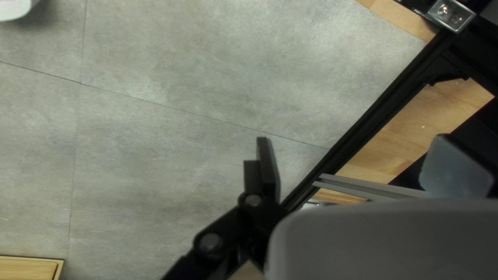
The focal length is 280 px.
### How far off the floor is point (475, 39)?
approximately 1.3 inches

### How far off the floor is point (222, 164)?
approximately 0.0 inches

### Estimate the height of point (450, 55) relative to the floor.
approximately 1.1 inches

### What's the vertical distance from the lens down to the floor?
approximately 9.5 inches

